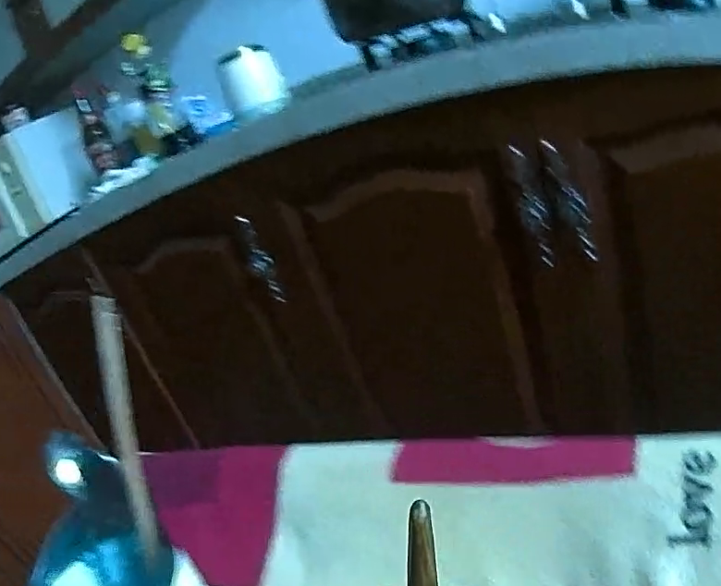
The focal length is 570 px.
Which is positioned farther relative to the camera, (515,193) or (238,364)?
(238,364)

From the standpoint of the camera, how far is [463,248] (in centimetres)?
70.2

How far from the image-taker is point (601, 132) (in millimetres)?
563

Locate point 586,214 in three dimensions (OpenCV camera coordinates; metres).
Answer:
(0.249, -0.100, 0.612)

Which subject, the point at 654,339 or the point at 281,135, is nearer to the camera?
the point at 654,339

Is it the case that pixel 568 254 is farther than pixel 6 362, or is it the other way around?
pixel 6 362

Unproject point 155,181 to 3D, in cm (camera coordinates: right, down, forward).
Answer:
(-30.7, -18.4, 82.5)

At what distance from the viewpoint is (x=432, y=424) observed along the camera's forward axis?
862mm

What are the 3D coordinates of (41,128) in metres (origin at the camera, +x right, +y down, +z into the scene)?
(-0.822, -0.492, 1.296)

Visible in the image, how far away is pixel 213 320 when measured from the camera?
3.093 ft

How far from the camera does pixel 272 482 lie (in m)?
0.412

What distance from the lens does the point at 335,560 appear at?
355mm

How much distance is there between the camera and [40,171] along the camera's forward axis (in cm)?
128.8

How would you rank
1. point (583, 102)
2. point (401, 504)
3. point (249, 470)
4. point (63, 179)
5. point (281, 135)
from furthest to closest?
1. point (63, 179)
2. point (281, 135)
3. point (583, 102)
4. point (249, 470)
5. point (401, 504)

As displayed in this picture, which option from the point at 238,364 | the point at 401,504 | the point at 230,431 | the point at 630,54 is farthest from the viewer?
the point at 230,431

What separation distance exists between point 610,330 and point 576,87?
0.303 m

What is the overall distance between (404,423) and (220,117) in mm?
765

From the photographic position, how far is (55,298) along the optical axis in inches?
43.34

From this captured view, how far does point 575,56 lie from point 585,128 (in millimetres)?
85

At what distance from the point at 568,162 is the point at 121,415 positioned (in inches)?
20.35

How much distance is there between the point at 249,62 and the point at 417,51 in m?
0.264

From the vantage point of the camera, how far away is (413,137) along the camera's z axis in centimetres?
65.8

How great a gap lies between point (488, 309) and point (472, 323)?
3.3cm
